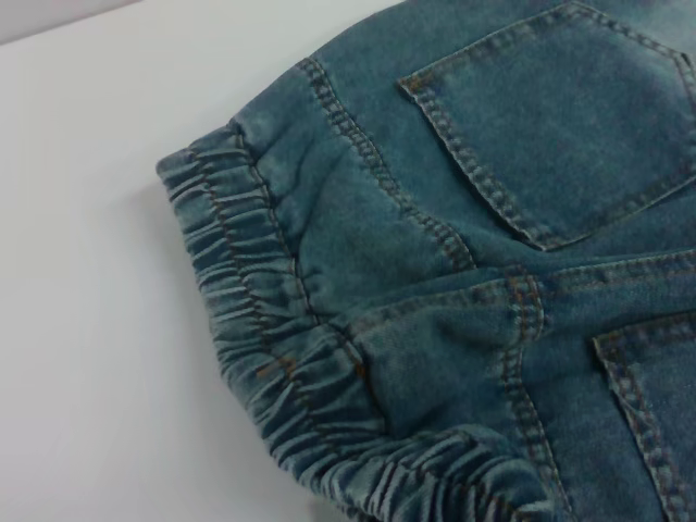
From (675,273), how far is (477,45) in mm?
147

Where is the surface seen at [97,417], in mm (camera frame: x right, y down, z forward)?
(-97, 61, 268)

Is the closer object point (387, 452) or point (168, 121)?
point (387, 452)

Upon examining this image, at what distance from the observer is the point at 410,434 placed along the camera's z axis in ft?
0.808

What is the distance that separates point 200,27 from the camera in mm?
353

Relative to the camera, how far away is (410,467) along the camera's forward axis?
227 mm

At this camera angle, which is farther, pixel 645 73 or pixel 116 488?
pixel 645 73

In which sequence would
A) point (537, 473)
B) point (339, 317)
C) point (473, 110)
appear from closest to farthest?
point (537, 473), point (339, 317), point (473, 110)

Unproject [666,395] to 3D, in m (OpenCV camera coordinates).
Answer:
(0.125, 0.051, 0.258)

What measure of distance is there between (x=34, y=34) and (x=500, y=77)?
0.798 feet

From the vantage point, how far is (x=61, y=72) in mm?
342

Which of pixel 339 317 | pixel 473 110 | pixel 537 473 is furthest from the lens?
pixel 473 110

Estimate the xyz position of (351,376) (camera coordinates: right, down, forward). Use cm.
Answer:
(0.4, 4.3, 25.4)

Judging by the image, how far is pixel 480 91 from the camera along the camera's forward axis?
32.5 cm

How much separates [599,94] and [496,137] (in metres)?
0.057

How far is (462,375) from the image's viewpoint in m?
0.254

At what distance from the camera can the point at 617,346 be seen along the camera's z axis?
0.265 meters

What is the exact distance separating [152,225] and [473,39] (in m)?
0.184

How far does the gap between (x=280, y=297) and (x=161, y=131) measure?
113 mm

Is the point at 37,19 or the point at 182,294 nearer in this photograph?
the point at 182,294

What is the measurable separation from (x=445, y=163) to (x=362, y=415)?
0.415 ft

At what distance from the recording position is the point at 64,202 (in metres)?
0.310

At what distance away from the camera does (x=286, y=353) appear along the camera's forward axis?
26.3cm
